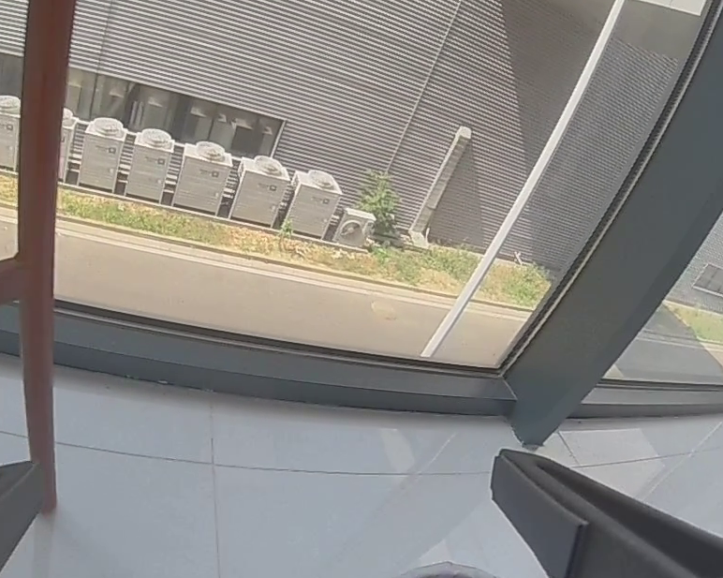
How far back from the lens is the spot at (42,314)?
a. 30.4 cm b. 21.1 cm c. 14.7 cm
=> a
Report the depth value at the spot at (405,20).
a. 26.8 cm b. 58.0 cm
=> b
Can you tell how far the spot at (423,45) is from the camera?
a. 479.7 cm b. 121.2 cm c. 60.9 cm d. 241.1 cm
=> c
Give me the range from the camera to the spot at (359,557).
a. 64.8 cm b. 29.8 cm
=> a
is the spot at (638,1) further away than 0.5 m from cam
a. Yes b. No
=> a
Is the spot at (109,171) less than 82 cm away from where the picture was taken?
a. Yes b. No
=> a
